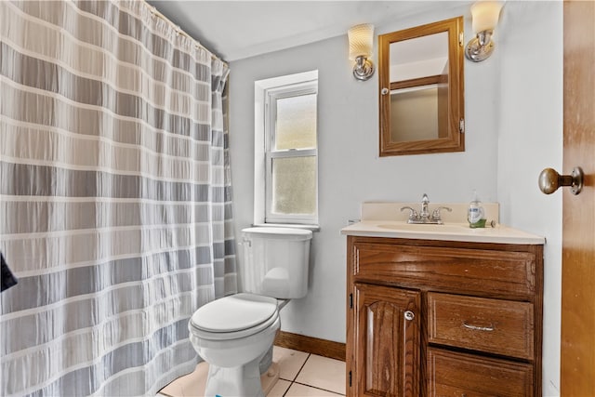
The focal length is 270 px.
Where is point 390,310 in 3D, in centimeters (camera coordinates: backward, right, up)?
(-106, 37, -45)

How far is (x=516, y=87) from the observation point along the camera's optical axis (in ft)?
3.78

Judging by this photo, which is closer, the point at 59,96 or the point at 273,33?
the point at 59,96

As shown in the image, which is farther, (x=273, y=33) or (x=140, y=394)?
(x=273, y=33)

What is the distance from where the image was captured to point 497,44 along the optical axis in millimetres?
1370

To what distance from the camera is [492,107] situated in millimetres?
1391

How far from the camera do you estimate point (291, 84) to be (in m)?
1.92

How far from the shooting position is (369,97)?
5.29ft

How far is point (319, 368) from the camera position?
5.22ft

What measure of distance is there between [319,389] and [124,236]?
4.11 ft

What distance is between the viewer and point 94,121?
1.13 meters

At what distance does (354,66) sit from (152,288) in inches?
65.7

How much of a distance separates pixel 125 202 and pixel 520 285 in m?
1.62

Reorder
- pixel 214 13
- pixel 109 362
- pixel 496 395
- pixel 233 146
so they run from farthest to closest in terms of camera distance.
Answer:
pixel 233 146, pixel 214 13, pixel 109 362, pixel 496 395

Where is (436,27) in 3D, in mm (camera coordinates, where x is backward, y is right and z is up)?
(-1474, 766, 943)

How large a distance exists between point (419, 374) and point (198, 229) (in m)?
1.35

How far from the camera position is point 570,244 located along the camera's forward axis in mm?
540

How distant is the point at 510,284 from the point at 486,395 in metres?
0.40

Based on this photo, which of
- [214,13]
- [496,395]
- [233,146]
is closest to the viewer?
[496,395]

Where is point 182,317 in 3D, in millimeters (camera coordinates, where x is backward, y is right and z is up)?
(-1526, -655, -679)

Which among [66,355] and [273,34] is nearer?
[66,355]

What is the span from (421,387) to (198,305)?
1.24 m

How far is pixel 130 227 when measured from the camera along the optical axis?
127 cm
